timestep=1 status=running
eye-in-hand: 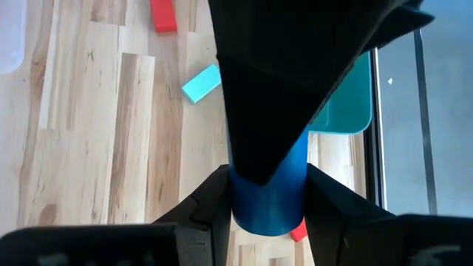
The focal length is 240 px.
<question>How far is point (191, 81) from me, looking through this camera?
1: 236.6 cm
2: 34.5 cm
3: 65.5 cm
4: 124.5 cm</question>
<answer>2</answer>
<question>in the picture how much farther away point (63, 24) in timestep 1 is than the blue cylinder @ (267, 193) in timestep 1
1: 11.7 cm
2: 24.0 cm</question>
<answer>2</answer>
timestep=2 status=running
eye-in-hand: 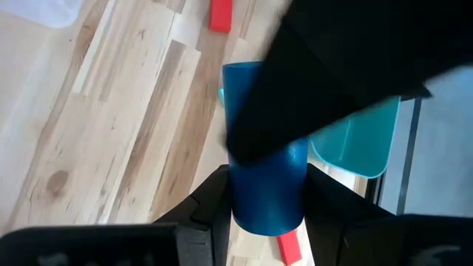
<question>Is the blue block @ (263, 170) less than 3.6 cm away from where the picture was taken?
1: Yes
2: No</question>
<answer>2</answer>
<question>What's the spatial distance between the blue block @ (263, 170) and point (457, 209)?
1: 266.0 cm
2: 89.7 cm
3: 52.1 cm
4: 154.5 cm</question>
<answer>1</answer>
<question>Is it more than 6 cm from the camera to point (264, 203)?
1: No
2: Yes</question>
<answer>2</answer>
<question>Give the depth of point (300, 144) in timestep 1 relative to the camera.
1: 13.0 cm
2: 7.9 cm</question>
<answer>2</answer>
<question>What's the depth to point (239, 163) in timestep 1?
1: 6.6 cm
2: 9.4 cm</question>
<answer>1</answer>
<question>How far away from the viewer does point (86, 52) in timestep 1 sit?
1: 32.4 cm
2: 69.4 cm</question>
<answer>1</answer>
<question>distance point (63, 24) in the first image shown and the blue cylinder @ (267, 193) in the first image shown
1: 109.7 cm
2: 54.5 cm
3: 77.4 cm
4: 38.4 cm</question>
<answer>4</answer>
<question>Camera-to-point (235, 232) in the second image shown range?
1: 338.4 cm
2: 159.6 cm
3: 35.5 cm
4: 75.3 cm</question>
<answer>3</answer>
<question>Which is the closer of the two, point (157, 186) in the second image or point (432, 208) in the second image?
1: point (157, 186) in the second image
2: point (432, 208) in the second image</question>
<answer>1</answer>
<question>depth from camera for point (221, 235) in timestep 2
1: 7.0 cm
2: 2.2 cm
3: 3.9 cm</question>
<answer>1</answer>
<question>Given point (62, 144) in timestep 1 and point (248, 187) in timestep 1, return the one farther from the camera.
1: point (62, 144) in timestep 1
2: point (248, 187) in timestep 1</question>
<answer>1</answer>
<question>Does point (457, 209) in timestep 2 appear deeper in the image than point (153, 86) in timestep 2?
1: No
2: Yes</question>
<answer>2</answer>
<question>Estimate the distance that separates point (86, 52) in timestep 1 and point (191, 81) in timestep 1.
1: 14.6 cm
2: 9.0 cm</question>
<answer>1</answer>
